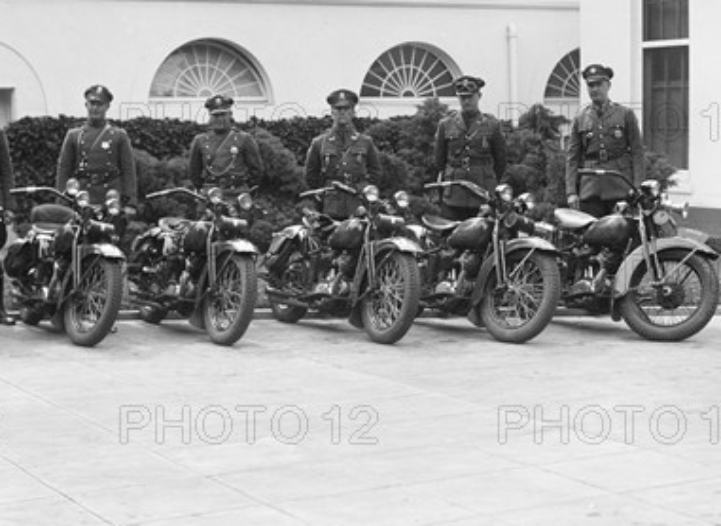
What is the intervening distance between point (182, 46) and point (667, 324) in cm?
1592

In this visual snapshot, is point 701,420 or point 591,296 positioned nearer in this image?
point 701,420

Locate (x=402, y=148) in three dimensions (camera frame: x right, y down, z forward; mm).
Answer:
(518, -1425, 20494)

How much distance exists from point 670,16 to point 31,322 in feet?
34.4

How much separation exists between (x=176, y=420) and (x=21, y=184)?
12346 millimetres

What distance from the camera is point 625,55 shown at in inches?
819

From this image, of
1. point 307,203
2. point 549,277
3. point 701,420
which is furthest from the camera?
point 307,203

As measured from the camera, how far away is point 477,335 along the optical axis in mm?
12295

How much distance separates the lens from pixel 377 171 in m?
13.6

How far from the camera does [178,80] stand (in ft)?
87.7

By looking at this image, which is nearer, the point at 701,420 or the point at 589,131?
the point at 701,420

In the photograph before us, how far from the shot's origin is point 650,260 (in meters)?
11.7

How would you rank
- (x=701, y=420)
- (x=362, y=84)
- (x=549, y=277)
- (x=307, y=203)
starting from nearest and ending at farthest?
(x=701, y=420) < (x=549, y=277) < (x=307, y=203) < (x=362, y=84)

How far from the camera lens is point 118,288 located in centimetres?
1174

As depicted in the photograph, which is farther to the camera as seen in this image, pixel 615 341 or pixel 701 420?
pixel 615 341

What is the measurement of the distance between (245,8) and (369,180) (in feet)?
44.0

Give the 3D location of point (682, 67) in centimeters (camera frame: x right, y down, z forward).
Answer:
(390, -238, 2008)

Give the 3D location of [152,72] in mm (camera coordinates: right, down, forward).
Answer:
(-3324, -3037, 26146)

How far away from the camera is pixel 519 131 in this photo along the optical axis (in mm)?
20208

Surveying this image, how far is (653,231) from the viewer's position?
39.2 feet

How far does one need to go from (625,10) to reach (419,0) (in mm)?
7796

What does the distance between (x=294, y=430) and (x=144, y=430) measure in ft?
2.67

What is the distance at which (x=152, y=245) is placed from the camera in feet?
42.3
